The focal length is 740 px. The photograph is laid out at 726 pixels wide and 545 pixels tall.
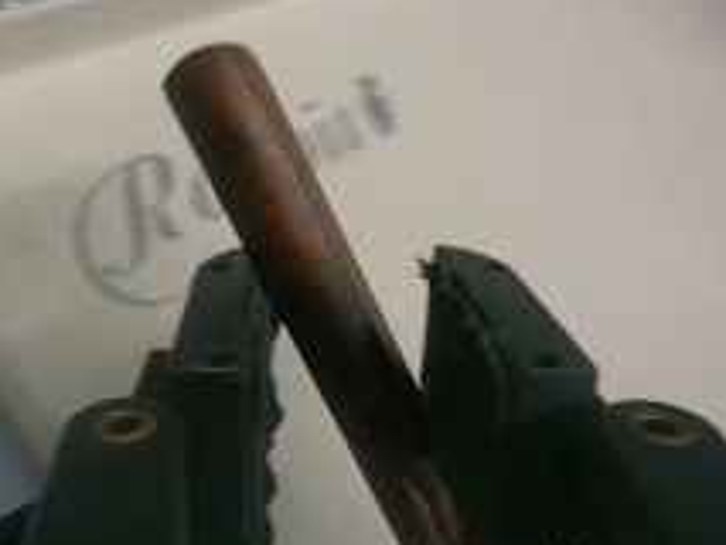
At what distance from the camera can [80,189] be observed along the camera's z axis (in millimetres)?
148

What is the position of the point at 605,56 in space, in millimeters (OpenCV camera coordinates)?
(85, -77, 275)

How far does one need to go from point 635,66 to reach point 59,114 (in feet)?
0.695

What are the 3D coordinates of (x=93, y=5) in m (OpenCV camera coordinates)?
(-0.060, -0.059, 0.159)

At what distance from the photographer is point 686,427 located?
0.074 meters

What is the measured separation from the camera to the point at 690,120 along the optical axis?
284 millimetres

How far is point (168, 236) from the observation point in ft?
0.502

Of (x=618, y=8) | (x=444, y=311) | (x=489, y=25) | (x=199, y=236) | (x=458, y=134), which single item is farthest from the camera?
(x=618, y=8)

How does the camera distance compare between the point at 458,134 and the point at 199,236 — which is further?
the point at 458,134

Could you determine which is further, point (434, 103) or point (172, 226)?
point (434, 103)

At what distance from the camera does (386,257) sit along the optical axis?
0.181 metres

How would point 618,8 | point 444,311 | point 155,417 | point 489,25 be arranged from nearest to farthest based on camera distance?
point 155,417
point 444,311
point 489,25
point 618,8

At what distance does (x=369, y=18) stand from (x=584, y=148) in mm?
80

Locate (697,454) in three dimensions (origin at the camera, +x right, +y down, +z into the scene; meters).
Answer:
(0.030, 0.017, 0.071)

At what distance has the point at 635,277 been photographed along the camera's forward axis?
0.226 meters

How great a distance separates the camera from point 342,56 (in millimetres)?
206

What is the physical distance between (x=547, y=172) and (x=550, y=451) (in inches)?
6.33

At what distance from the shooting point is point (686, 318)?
0.229 m

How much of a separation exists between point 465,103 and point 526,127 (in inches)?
0.89

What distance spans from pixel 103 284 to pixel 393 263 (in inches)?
2.77

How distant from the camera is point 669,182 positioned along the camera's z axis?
0.258 m

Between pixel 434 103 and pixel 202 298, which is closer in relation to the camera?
pixel 202 298

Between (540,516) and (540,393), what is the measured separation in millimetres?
14
